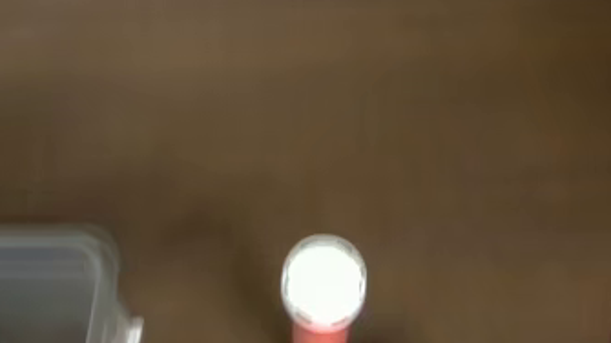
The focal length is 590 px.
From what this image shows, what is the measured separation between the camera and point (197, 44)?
507mm

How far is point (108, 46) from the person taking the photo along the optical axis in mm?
505

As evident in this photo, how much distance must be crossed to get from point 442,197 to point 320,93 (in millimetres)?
128

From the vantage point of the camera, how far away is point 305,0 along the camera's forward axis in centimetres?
53.7

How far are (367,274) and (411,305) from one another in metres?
0.034

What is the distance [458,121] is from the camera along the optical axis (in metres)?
0.464

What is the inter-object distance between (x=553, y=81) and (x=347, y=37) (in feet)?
0.569

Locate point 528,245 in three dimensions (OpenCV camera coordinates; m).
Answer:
(0.149, 0.049, 0.408)

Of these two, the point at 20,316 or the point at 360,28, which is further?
the point at 360,28

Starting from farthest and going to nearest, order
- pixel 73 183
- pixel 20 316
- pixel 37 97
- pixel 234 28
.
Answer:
pixel 234 28 > pixel 37 97 > pixel 73 183 > pixel 20 316

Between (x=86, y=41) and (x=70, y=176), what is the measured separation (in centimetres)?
14.2

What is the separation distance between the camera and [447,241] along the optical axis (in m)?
0.409

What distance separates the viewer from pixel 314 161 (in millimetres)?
443

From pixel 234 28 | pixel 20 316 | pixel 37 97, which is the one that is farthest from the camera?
pixel 234 28

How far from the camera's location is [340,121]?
463 mm

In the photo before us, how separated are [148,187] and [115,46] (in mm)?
151

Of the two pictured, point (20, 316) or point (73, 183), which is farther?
point (73, 183)

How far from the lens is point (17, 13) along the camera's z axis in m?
0.528

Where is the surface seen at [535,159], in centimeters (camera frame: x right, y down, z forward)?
(17.0, -1.0, 44.6)

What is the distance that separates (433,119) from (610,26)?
0.646 feet

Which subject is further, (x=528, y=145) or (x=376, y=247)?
(x=528, y=145)

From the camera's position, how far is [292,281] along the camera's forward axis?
0.812 feet

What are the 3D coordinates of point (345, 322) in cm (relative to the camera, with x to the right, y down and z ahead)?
(1.6, 6.1, 24.9)
